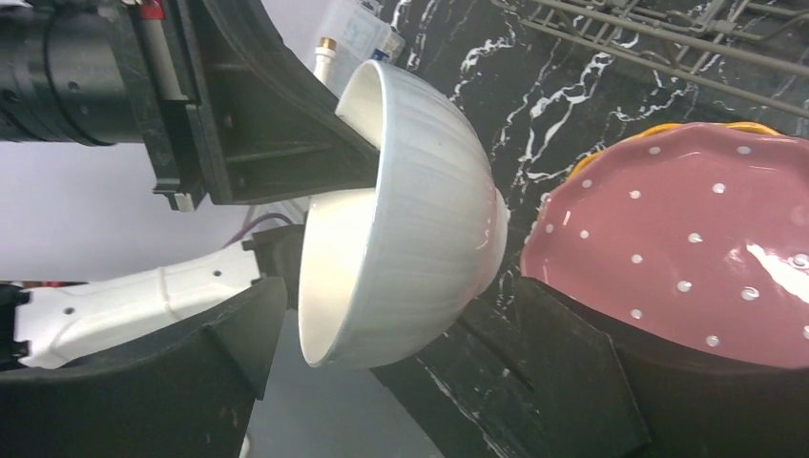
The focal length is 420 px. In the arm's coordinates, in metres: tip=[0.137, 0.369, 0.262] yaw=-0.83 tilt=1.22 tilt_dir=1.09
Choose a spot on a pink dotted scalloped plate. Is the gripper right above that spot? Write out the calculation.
Pink dotted scalloped plate: at (670, 238)
Where the gripper would land: (612, 300)
Offset right in the picture ≈ 0.054 m
Offset up in the picture ≈ 0.037 m
Picture right, in the arm's axes = (cos(yaw), sin(yaw)) = (cos(-0.83), sin(-0.83)) = (0.675, -0.738)
Picture up, in the arm's axes = (-sin(yaw), cos(yaw)) = (0.738, 0.675)
Move = offset right · picture right + offset up · picture up = 0.054 · (0.675, -0.738) + 0.037 · (0.738, 0.675) = (0.064, -0.015) m
New position = tip + move = (0.137, 0.369) + (0.064, -0.015) = (0.201, 0.354) m
Distance to move = √(0.064² + (-0.015)²) = 0.066 m
Lined up (within 0.02 m)? 0.066 ≥ 0.02, so no
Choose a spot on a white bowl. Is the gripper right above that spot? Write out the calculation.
White bowl: at (405, 239)
Where the gripper would land: (612, 300)
Offset right in the picture ≈ 0.027 m, after correcting for the viewing angle (in raw pixels, the point is left of the landing spot)
Offset up in the picture ≈ 0.010 m
Picture right, in the arm's axes = (cos(yaw), sin(yaw)) = (cos(-0.83), sin(-0.83)) = (0.675, -0.738)
Picture up, in the arm's axes = (-sin(yaw), cos(yaw)) = (0.738, 0.675)
Move = offset right · picture right + offset up · picture up = 0.027 · (0.675, -0.738) + 0.010 · (0.738, 0.675) = (0.026, -0.013) m
New position = tip + move = (0.137, 0.369) + (0.026, -0.013) = (0.163, 0.356) m
Distance to move = √(0.026² + (-0.013)²) = 0.029 m
Lined up (within 0.02 m)? 0.029 ≥ 0.02, so no
